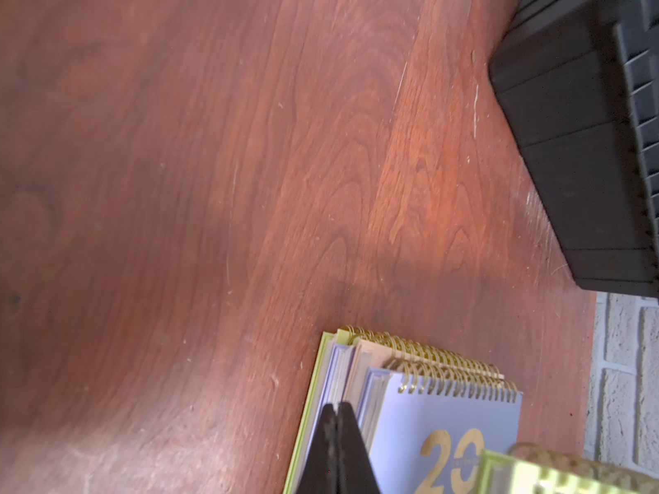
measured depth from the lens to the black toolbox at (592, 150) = 272 mm
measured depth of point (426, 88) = 230 mm
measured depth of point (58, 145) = 109 mm
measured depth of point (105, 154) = 115 mm
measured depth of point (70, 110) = 111 mm
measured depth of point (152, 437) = 121 mm
